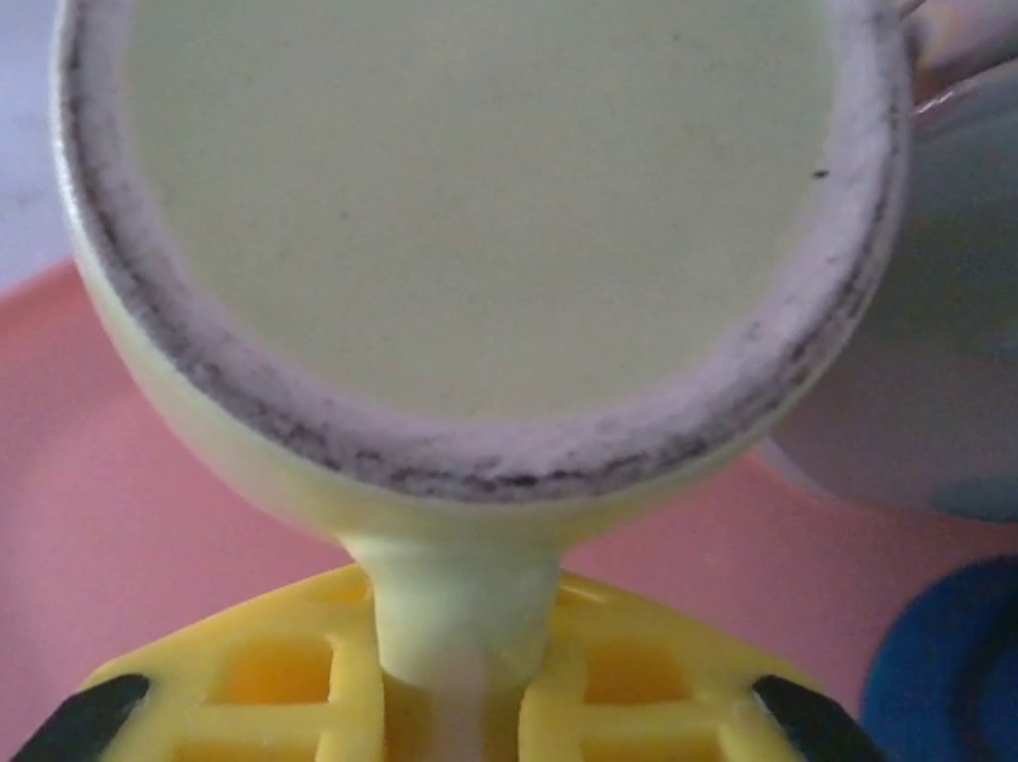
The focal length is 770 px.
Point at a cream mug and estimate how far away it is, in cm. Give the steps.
Location: (481, 152)
Edges: (78, 260), (885, 260)
Apparent span = 885 - 78 = 807 px
Actual span ≈ 5.2 cm
Depth = focal length · actual span / apparent span = 770 · 5.2 / 807 = 5.0 cm
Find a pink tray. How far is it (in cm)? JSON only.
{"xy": [26, 530], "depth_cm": 17.8}
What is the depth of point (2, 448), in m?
0.182
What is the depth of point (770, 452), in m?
0.175
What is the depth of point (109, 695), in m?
0.061
